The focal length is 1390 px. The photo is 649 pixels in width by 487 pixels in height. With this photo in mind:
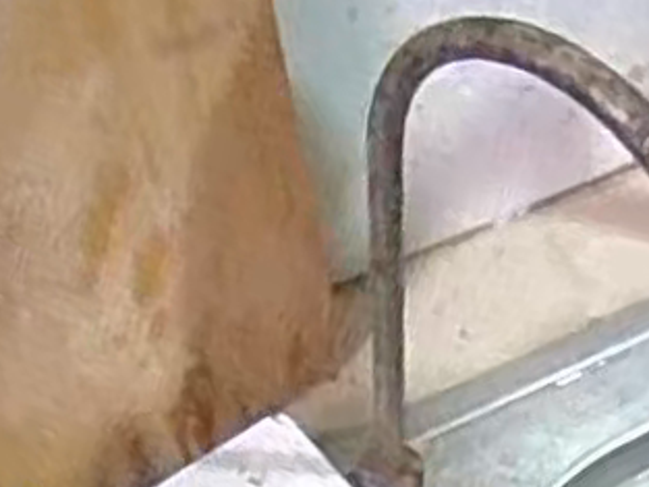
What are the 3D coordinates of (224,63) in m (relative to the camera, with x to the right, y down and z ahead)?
(-0.033, -0.060, 0.467)

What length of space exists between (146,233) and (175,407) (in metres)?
0.08

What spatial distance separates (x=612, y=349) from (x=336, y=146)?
13.6 cm

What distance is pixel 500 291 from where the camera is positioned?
1.941 feet

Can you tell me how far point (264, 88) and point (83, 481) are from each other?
0.16m

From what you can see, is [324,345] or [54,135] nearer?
[54,135]

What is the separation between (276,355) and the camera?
0.54 meters

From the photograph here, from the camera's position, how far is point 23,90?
1.379ft

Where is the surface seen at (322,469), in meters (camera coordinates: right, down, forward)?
(-0.001, 0.076, 0.463)

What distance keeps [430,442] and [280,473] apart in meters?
0.08

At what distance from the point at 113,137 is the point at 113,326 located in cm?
7.2

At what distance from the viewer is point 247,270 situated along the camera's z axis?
0.51m

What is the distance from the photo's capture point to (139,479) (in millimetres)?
520

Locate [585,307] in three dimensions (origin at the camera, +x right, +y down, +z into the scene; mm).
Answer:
(110, 27, 583)

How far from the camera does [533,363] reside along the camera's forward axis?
1.822ft

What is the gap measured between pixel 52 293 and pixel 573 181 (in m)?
0.26

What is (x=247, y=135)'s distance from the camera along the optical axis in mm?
490

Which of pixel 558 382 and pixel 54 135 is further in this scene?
pixel 558 382

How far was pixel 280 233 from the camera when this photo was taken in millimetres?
521

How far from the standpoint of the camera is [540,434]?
1.726 feet
